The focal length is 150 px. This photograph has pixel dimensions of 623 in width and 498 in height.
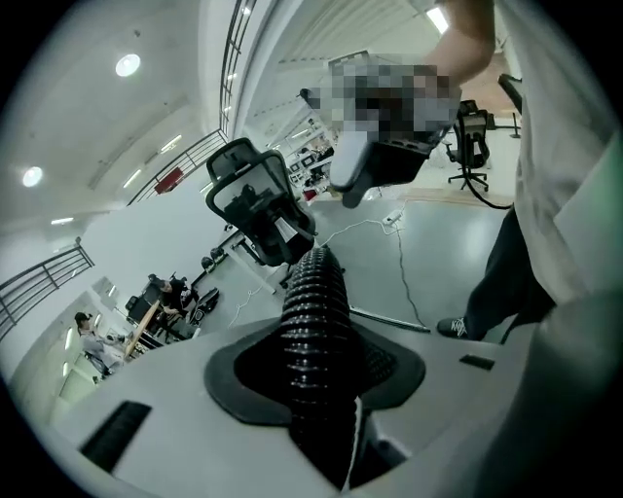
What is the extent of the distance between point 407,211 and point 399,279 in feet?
2.866

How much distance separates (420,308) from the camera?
28.60 inches

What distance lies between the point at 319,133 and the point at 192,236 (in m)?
4.102

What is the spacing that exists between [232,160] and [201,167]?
18.552 ft

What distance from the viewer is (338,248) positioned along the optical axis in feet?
5.203

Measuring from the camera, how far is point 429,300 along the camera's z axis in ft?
2.381

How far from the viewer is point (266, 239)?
98.2cm

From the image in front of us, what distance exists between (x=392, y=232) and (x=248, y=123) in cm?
380.7

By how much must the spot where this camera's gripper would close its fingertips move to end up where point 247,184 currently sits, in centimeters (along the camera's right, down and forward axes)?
(-37.2, -41.0, 66.6)

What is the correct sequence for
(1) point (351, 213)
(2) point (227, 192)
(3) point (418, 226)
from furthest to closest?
(1) point (351, 213) → (3) point (418, 226) → (2) point (227, 192)

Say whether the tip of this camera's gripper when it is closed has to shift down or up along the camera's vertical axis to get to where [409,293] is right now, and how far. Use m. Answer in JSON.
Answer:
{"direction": "down", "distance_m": 0.257}

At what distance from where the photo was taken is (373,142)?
12.0 cm

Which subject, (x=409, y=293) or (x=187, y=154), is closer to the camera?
(x=409, y=293)

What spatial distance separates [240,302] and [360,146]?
2.139 meters

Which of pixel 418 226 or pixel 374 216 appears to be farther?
pixel 374 216

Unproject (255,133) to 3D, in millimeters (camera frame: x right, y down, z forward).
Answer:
(-1344, -2734, 2945)

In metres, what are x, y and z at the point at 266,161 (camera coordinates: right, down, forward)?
(-0.262, -0.494, 0.777)

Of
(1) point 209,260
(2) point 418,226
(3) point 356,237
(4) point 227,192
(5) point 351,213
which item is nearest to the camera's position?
(4) point 227,192

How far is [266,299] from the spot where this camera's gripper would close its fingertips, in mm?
1658

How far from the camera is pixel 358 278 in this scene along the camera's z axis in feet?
3.778

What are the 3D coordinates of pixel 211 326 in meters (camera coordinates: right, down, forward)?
(-1.421, 1.158, 1.724)

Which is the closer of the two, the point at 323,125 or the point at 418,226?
the point at 418,226

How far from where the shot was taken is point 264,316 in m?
1.380

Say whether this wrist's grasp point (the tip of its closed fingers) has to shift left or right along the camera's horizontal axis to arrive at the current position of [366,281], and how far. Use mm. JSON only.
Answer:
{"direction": "right", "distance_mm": 425}

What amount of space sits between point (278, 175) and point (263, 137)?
3298 mm

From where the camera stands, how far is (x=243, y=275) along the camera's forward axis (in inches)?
93.19

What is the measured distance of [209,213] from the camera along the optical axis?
3.686 meters
